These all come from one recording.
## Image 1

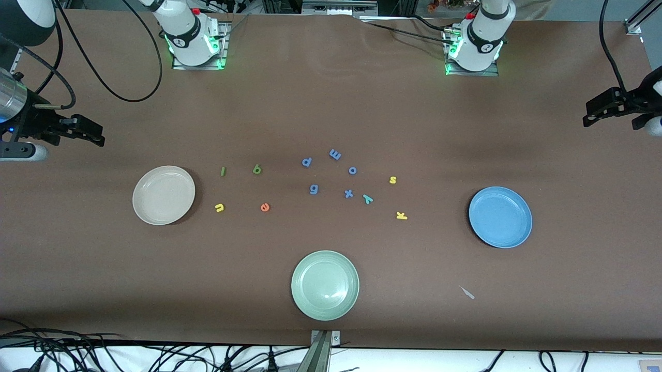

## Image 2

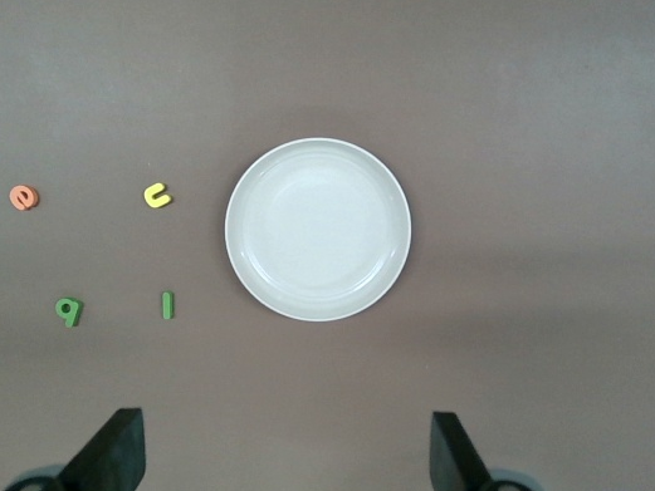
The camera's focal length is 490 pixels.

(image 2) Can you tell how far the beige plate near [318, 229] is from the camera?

About 21.2 in

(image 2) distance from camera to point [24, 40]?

About 19.6 in

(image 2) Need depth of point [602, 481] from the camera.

About 24.1 in

